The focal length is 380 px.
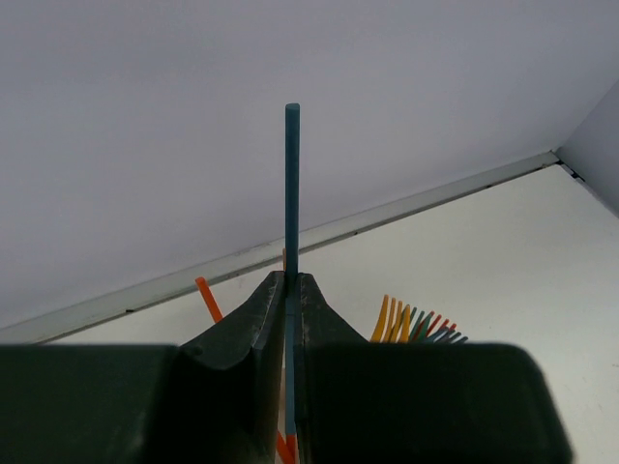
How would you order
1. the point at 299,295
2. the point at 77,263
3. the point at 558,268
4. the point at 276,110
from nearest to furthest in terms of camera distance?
the point at 299,295 → the point at 276,110 → the point at 77,263 → the point at 558,268

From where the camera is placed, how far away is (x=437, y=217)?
0.467 meters

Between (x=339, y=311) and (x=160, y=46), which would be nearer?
(x=160, y=46)

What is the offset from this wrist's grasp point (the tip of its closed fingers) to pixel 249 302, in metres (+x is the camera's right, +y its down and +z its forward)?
(-0.011, 0.002, -0.040)

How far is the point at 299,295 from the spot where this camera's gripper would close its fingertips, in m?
0.034

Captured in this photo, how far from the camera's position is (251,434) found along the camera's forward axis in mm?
67

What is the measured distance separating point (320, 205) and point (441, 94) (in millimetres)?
166

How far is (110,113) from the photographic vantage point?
0.762 ft

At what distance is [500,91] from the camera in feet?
1.319

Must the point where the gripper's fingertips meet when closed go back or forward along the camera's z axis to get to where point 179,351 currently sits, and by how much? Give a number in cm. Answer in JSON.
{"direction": "back", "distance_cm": 11.0}

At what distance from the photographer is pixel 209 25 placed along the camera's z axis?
216 mm

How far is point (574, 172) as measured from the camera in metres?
0.581

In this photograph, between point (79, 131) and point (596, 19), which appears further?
point (596, 19)

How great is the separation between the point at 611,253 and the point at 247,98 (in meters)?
0.480

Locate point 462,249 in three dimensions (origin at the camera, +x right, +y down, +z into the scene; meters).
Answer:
(0.185, 0.014, 0.443)

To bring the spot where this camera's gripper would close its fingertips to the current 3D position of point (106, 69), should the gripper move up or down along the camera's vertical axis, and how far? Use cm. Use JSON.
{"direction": "up", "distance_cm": 11.2}

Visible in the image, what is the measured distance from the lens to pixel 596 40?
40.3cm

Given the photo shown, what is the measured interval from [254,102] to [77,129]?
0.116 m

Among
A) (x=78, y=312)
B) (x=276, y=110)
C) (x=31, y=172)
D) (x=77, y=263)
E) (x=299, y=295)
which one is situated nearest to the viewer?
(x=299, y=295)

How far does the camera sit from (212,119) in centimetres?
26.9

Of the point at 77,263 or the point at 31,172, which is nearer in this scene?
the point at 31,172

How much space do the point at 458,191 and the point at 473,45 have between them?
21.9cm

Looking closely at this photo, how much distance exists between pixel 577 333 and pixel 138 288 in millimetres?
463

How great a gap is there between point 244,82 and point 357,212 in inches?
9.89

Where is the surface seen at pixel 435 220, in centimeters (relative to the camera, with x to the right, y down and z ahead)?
(16.0, -2.1, 46.5)

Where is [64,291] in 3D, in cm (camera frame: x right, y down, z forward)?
(-22.4, 5.0, 34.7)

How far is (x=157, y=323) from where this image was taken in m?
0.357
